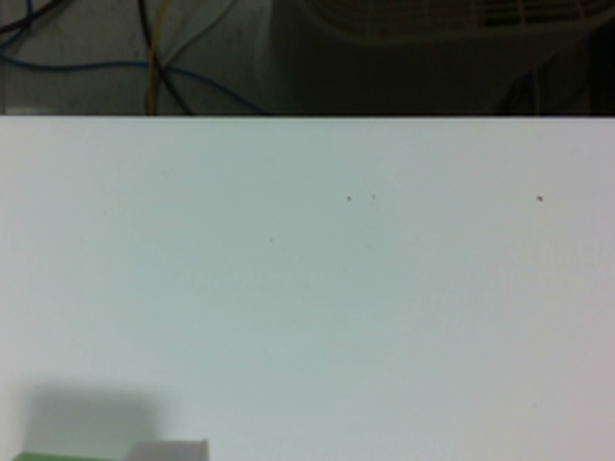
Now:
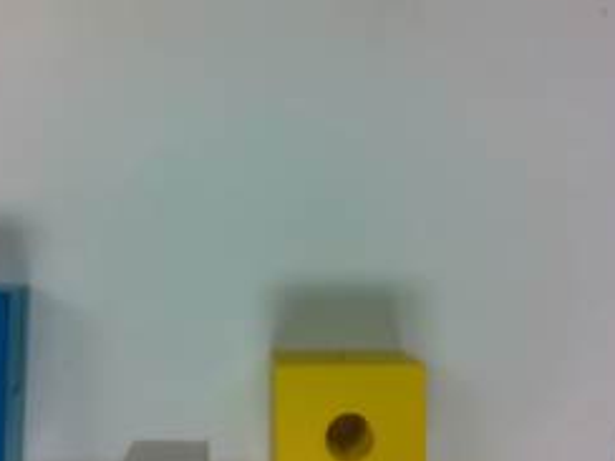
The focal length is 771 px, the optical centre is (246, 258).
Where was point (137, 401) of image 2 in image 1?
out of view
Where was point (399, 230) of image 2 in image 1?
out of view
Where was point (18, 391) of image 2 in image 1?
out of view
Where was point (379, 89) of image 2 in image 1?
out of view
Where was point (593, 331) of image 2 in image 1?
out of view
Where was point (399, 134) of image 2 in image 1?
out of view
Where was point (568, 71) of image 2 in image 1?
out of view
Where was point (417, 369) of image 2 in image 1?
out of view
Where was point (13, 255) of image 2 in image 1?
out of view
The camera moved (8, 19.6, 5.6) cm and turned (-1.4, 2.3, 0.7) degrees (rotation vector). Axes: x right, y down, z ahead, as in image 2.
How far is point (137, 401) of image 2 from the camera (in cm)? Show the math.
Same point in image 1: out of view, so can't triangulate
Estimated depth ≈ 26.9 cm
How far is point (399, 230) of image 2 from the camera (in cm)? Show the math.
Same point in image 1: out of view, so can't triangulate
Estimated depth ≈ 27.1 cm
